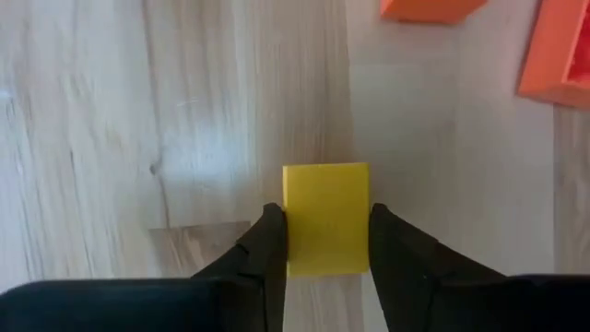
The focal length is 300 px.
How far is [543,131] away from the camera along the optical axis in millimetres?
126

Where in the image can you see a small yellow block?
(324, 219)

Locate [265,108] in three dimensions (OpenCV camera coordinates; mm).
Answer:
(-12, -24, 117)

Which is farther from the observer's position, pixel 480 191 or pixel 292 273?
pixel 480 191

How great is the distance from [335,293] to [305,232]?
4.2cm

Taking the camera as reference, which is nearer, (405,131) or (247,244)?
(247,244)

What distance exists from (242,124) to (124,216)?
0.192ft

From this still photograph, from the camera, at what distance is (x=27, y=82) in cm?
11.0

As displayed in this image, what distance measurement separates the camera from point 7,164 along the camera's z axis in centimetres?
11.1

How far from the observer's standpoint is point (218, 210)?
4.67 inches

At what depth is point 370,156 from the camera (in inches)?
4.78

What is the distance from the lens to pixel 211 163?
0.384ft

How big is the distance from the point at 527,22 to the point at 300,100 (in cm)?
10.0

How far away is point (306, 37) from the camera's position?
116 millimetres

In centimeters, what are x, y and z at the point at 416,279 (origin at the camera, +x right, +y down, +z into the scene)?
(2.7, 2.5, 6.7)

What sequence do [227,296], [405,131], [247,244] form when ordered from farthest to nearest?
[405,131], [247,244], [227,296]

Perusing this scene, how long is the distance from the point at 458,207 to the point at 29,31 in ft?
0.591

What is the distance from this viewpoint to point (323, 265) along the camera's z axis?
10.0cm
